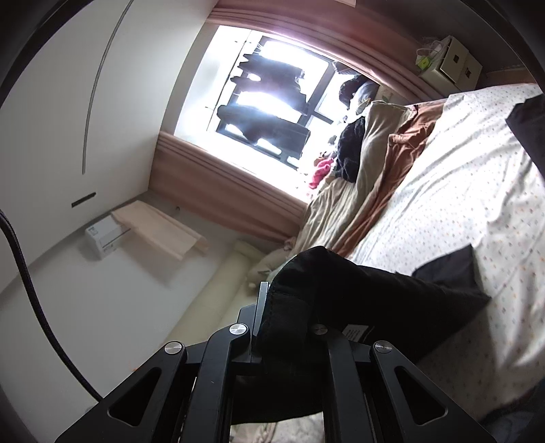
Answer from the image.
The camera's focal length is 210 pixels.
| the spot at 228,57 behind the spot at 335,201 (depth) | 0.25 meters |
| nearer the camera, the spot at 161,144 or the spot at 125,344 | the spot at 125,344 |
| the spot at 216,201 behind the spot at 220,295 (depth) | 0.39 meters |
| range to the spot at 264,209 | 1.94 meters |
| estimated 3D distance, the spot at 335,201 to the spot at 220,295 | 1.16 meters |
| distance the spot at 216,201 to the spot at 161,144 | 0.89 meters |
